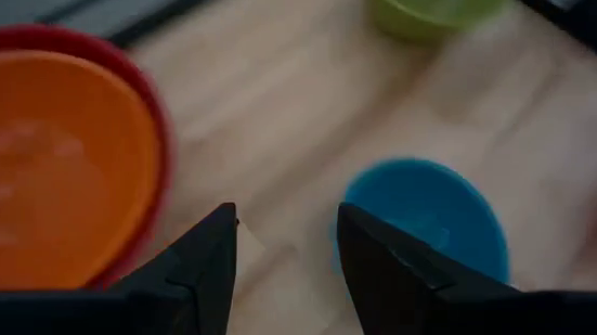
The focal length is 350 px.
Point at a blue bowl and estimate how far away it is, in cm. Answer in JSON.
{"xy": [409, 190], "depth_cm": 34.1}
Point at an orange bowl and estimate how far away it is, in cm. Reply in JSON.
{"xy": [40, 140], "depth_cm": 30.2}
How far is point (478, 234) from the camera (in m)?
0.32
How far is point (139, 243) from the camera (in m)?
0.24
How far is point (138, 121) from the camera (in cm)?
28.2
